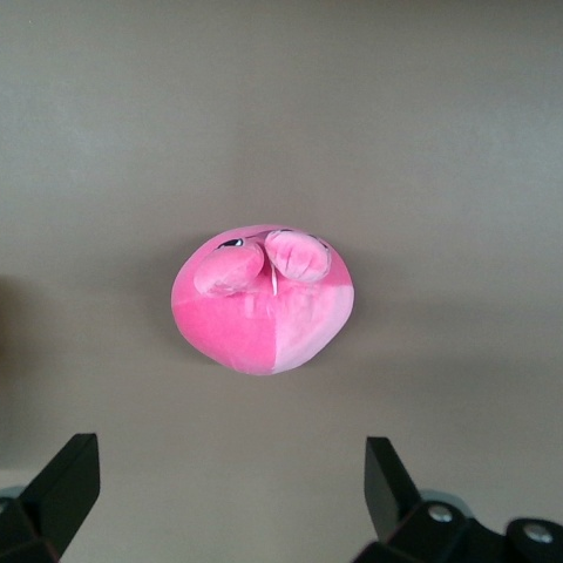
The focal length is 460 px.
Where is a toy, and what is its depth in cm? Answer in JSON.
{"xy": [262, 298], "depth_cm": 38.7}
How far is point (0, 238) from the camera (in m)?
0.52
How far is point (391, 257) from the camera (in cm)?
53.1
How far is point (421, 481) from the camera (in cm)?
58.3
